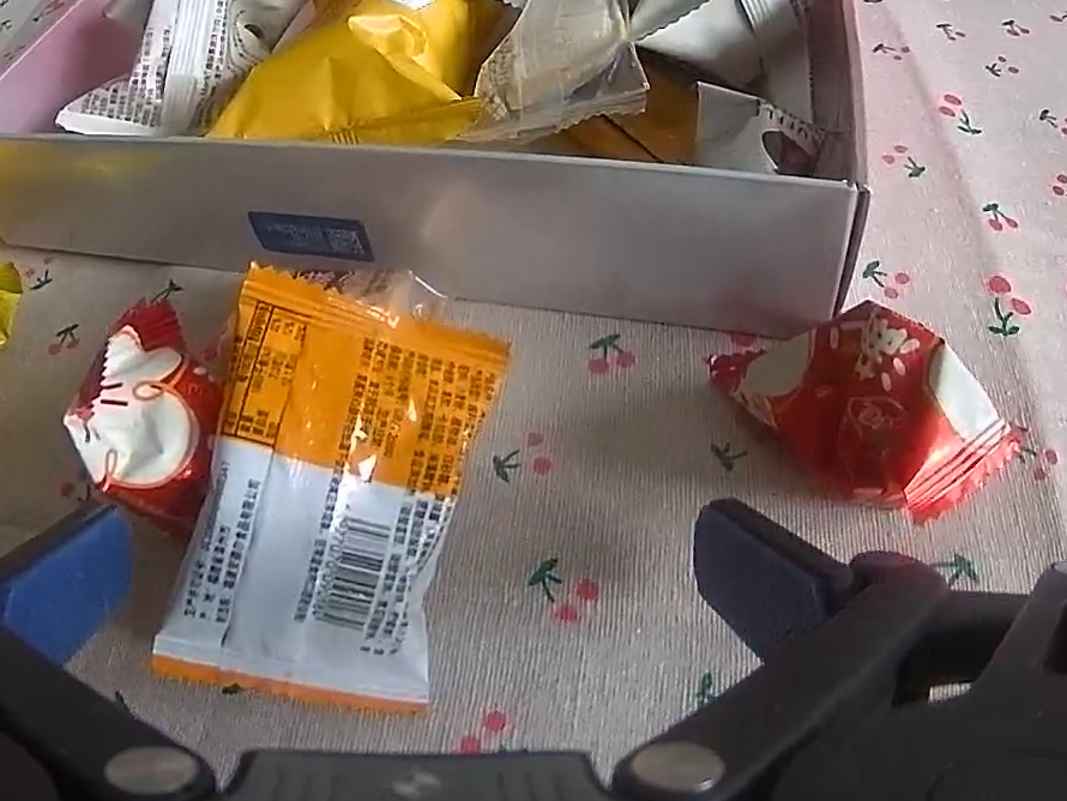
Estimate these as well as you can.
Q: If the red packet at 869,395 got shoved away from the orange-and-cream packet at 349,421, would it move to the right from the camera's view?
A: Yes
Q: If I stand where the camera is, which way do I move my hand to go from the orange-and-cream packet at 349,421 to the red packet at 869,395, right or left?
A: Right
